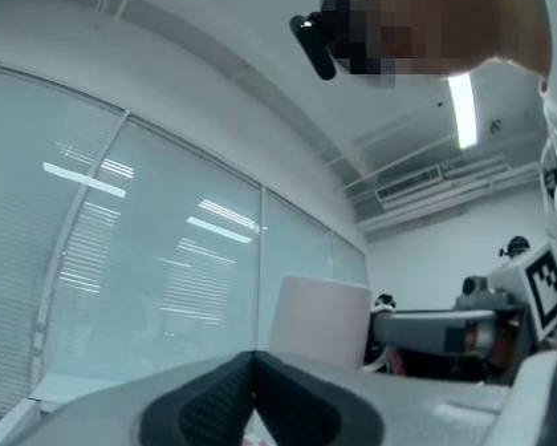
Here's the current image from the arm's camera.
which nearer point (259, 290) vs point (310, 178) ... point (259, 290)
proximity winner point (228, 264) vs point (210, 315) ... point (210, 315)
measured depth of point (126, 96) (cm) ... 107
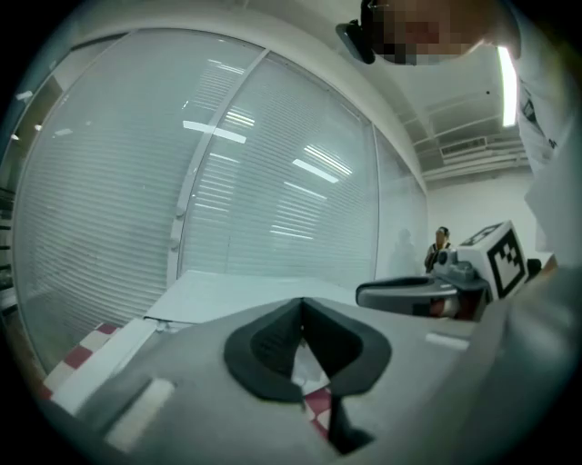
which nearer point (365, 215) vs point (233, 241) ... point (233, 241)
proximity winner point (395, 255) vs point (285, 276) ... point (285, 276)
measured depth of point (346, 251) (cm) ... 80
